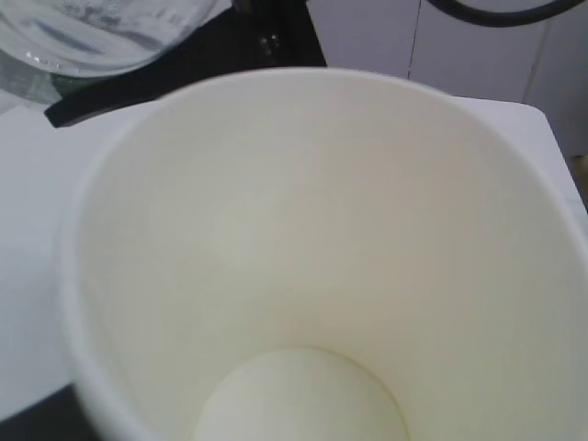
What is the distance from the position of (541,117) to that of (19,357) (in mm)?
547

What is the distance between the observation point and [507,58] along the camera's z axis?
1440mm

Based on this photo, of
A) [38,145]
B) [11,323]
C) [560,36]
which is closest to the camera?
[11,323]

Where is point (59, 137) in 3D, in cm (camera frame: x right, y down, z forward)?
(-24.5, -7.1, 47.6)

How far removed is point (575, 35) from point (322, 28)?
0.77 meters

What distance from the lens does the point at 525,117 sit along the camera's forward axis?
0.53 m

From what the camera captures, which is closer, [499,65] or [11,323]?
[11,323]

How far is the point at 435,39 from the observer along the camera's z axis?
1.47 metres

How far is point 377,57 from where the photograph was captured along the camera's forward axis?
1563 millimetres

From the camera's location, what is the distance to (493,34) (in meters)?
1.41

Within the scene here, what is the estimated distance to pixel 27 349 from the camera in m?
0.26

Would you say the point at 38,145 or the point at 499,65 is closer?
the point at 38,145

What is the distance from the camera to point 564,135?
1577 mm

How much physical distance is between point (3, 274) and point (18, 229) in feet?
0.17

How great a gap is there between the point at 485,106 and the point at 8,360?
53.3 cm

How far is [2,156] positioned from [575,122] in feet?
5.47

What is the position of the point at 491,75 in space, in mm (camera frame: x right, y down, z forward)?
(644, -424, 1489)

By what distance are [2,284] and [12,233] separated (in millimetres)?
57

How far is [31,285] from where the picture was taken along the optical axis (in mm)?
298

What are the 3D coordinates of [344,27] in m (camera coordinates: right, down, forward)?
(0.169, -0.594, 1.512)

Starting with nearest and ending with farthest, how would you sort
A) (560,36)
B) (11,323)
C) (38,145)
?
(11,323)
(38,145)
(560,36)

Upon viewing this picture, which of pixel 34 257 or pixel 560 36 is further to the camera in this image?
pixel 560 36

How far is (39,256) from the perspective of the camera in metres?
0.32
